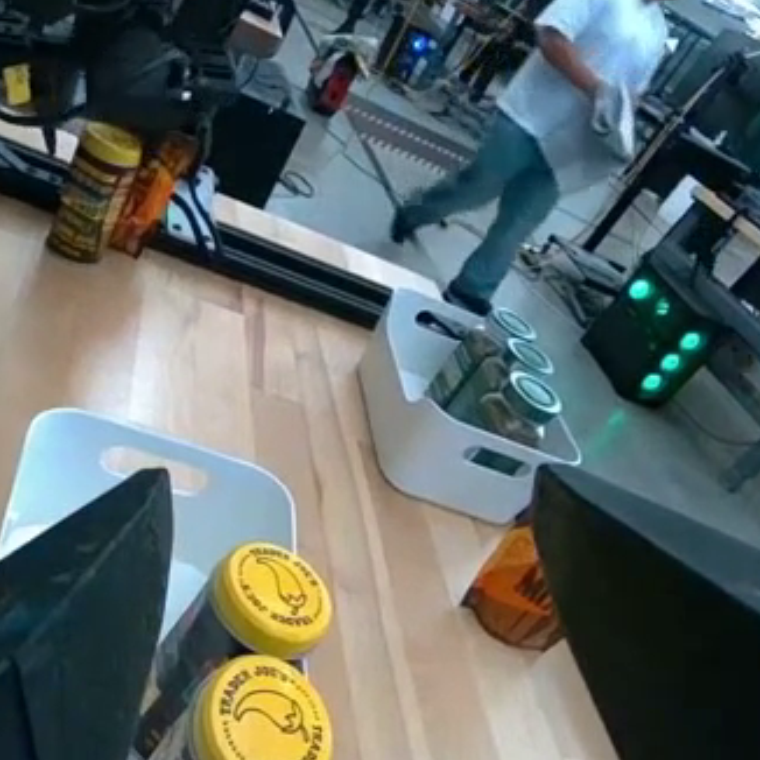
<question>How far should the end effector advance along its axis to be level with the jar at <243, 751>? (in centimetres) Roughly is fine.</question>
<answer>Roughly 9 centimetres ahead of the tips.</answer>
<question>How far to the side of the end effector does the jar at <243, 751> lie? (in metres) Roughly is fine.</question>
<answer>For the jar at <243, 751>: 0.02 metres left.</answer>
